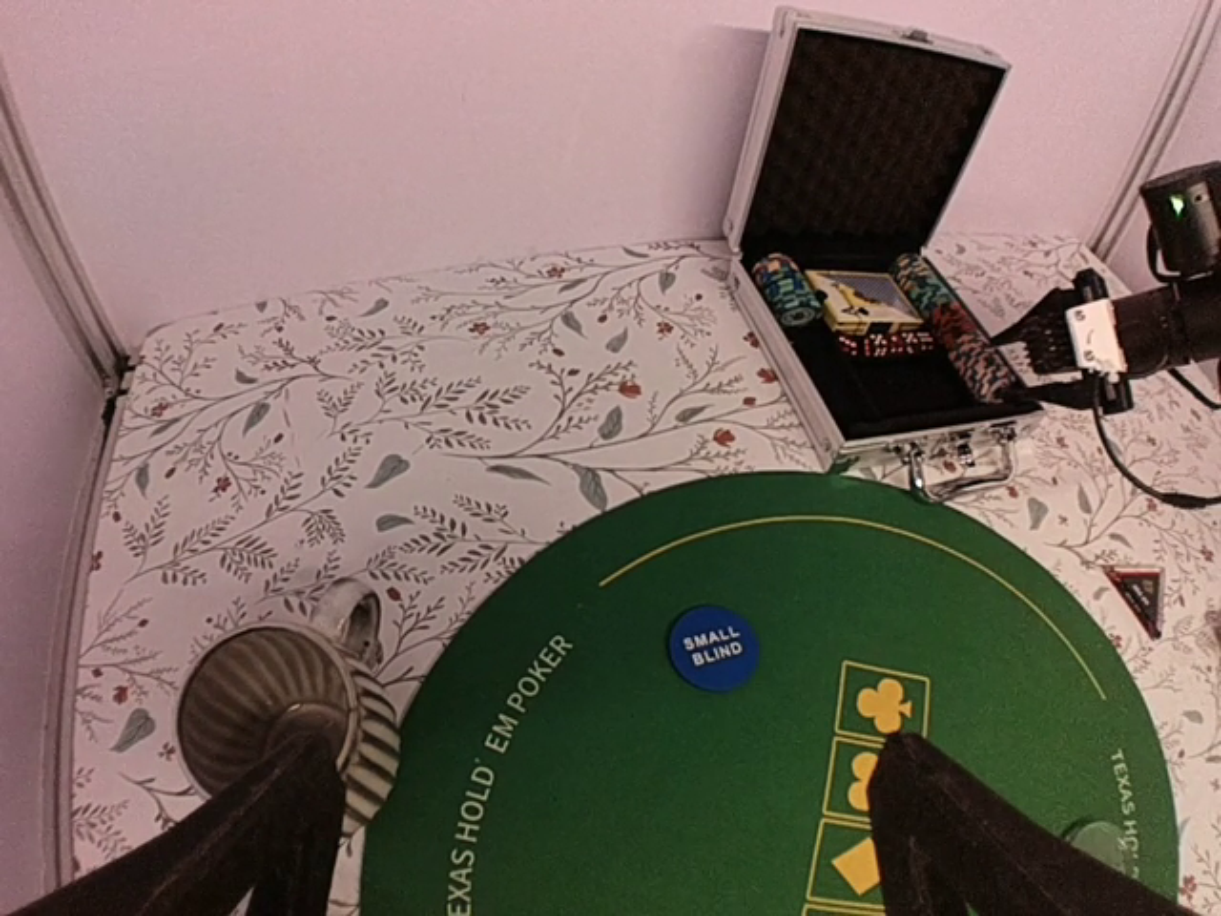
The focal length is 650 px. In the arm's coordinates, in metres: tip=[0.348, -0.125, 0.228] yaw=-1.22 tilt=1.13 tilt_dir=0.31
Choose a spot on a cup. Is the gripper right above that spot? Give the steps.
Cup: at (273, 682)
Going straight down, the gripper lands at: (570, 857)
Error right in the image ≈ -0.143 m
Error up in the image ≈ 0.065 m
Image right, in the arm's axes = (cos(yaw), sin(yaw)) = (cos(-1.22), sin(-1.22)) = (0.344, -0.939)
Image up, in the arm's axes = (-sin(yaw), cos(yaw)) = (0.939, 0.344)
Move = error right * image right + error up * image up = -0.143 * (0.344, -0.939) + 0.065 * (0.939, 0.344) = (0.012, 0.157) m
Target = tip + move = (0.348, -0.125) + (0.012, 0.157) = (0.360, 0.032) m
Distance to move = sqrt(0.012^2 + 0.157^2) = 0.157 m
Lined up (within 0.02 m)? 0.157 >= 0.02, so no
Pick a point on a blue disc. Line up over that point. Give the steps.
Blue disc: at (714, 644)
Going straight down, the gripper lands at: (570, 857)
Error right in the image ≈ 0.074 m
Error up in the image ≈ 0.112 m
Image right, in the arm's axes = (cos(yaw), sin(yaw)) = (cos(-1.22), sin(-1.22)) = (0.344, -0.939)
Image up, in the arm's axes = (-sin(yaw), cos(yaw)) = (0.939, 0.344)
Move = error right * image right + error up * image up = 0.074 * (0.344, -0.939) + 0.112 * (0.939, 0.344) = (0.131, -0.031) m
Target = tip + move = (0.348, -0.125) + (0.131, -0.031) = (0.479, -0.156) m
Distance to move = sqrt(0.131^2 + (-0.031)^2) = 0.135 m
Lined up before moving (within 0.02 m)? 0.135 >= 0.02, so no
